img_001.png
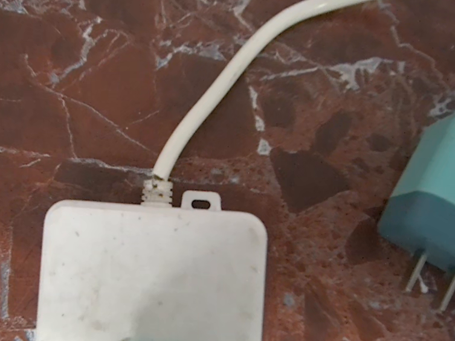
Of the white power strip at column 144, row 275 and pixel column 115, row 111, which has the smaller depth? The white power strip at column 144, row 275
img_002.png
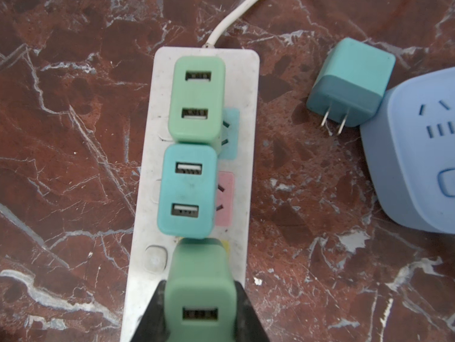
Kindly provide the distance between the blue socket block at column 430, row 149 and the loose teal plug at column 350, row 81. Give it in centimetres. 6.2 cm
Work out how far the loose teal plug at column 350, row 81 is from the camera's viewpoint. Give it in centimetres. 15.7 cm
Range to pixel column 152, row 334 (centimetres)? 6.1 cm
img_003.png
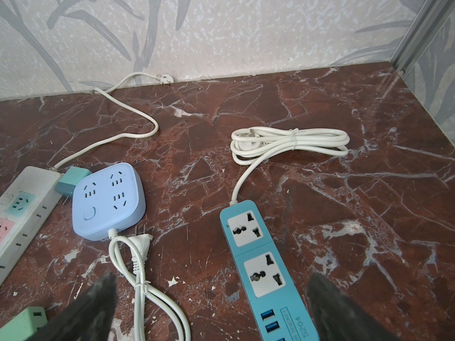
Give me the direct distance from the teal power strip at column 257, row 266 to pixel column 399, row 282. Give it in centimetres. 15.9 cm
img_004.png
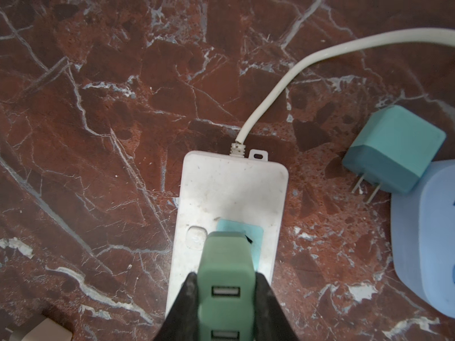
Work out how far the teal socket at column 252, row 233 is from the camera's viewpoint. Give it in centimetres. 14.1 cm
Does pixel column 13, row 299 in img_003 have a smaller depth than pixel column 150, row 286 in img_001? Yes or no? No
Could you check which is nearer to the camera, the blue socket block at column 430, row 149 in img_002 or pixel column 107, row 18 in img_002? The blue socket block at column 430, row 149 in img_002
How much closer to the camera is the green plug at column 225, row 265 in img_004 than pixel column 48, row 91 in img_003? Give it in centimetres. 41.4 cm
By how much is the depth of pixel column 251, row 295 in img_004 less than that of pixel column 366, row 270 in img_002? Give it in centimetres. 8.9 cm
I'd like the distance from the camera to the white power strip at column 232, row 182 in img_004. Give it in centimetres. 14.1 cm
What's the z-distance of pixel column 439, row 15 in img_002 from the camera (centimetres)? 19.9 cm
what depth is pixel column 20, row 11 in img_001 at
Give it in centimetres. 17.5 cm
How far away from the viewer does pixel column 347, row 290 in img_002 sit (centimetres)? 16.6 cm
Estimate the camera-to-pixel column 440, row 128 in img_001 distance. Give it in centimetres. 16.7 cm
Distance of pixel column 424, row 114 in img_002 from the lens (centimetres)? 15.4 cm
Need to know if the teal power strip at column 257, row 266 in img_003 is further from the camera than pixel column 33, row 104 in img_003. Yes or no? No
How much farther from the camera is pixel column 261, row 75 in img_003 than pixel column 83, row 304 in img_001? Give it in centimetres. 30.9 cm
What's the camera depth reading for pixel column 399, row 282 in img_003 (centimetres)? 23.1 cm
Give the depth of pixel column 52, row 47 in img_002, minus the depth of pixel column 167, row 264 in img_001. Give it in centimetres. 3.7 cm
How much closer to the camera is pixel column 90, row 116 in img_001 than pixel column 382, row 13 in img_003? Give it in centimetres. 23.0 cm
